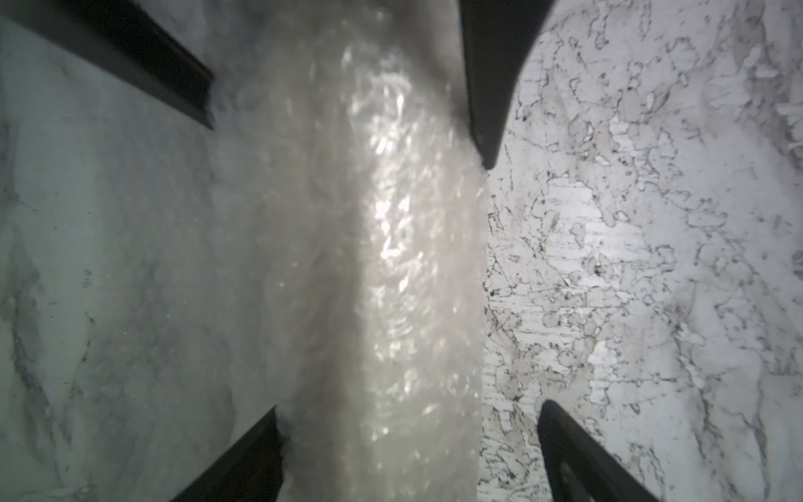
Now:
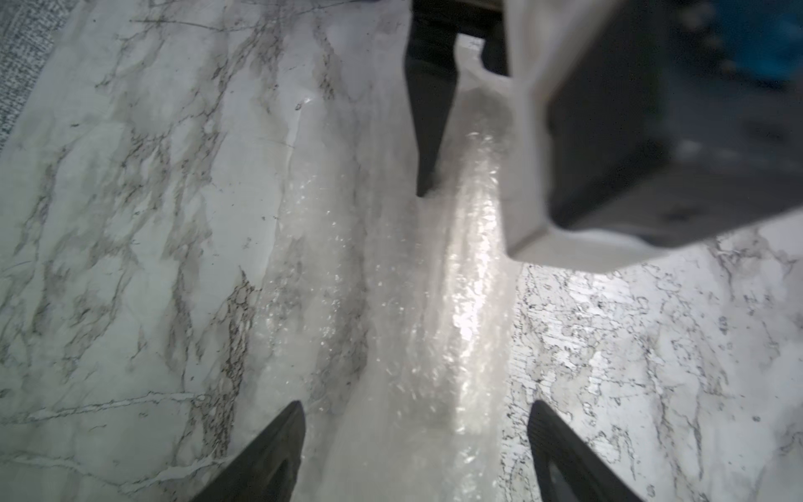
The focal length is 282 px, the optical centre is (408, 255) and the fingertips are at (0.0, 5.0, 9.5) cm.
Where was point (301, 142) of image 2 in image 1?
[116, 111]
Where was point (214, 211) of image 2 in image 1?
[34, 241]
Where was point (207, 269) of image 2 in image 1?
[47, 325]
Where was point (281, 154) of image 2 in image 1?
[97, 137]
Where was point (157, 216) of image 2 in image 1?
out of view
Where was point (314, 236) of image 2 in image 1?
[172, 251]
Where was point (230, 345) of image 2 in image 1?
[101, 420]
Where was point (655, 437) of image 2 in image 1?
[695, 450]
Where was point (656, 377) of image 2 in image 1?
[693, 363]
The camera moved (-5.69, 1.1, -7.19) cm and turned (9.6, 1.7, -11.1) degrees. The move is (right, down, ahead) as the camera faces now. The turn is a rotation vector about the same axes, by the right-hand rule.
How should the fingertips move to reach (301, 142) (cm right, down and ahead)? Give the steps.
Match in image 1: (116, 111)
Lens distortion: small
Corrected for the turn = (116, 111) rotated by (-9.6, -1.7, 11.1) degrees = (151, 113)
Parallax in x = 151 - 301 = -150 px
Pixels from centre = 151 - 408 = -257 px
Depth = (focal length × move right - pixels from centre × move ahead) / parallax = (282 × (-5.69) - (-257) × (-7.19)) / (-150) = (-1604.58 - 1847.83) / (-150) = -3452.41 / (-150) = 23.0 cm
Right of the camera ≈ -8.8 cm
Down from the camera ≈ -8.6 cm
Offset = (right, down, depth) - fingertips = (-8.8, -8.6, 23.0) - (0.0, 5.0, 9.5) = (-8.8, -13.6, 13.5) cm
Would closing now pinch that exact spot? no
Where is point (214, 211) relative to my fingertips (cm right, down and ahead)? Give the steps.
Match in image 1: (34, 241)
Lens distortion: small
Corrected for the turn = (34, 241) rotated by (-9.6, -1.7, 11.1) degrees = (22, 214)
Parallax in x = 22 - 214 = -192 px
Pixels from centre = 22 - 408 = -386 px
Depth = (focal length × move right - pixels from centre × move ahead) / parallax = (282 × (-5.69) - (-386) × (-7.19)) / (-192) = (-1604.58 - 2775.34) / (-192) = -4379.92 / (-192) = 22.8 cm
Right of the camera ≈ -15.8 cm
Down from the camera ≈ -3.4 cm
Offset = (right, down, depth) - fingertips = (-15.8, -3.4, 22.8) - (0.0, 5.0, 9.5) = (-15.8, -8.4, 13.3) cm
Would closing now pinch that exact spot? no
